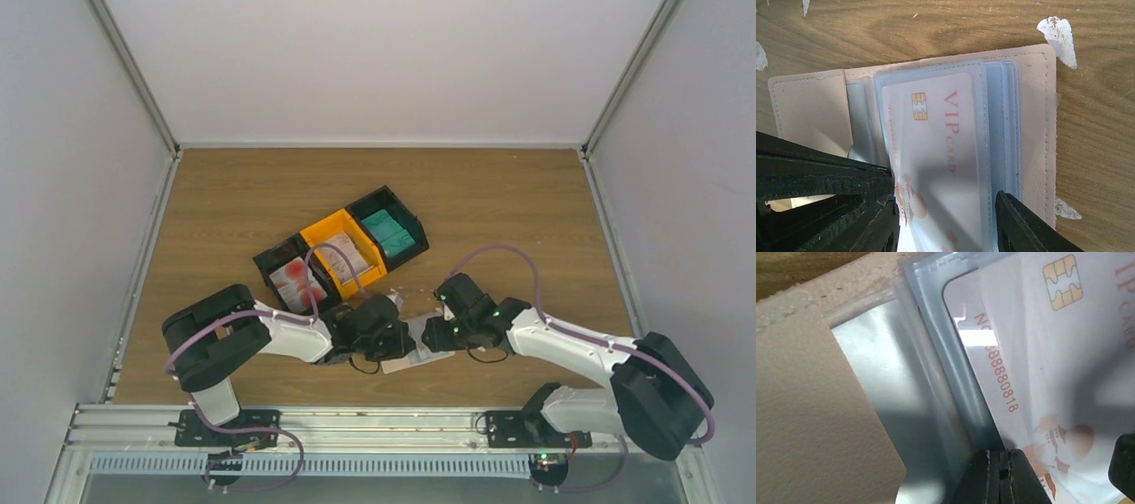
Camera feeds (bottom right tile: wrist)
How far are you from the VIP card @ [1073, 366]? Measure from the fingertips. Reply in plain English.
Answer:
The fingertips are 34 mm from the VIP card @ [1073, 366].
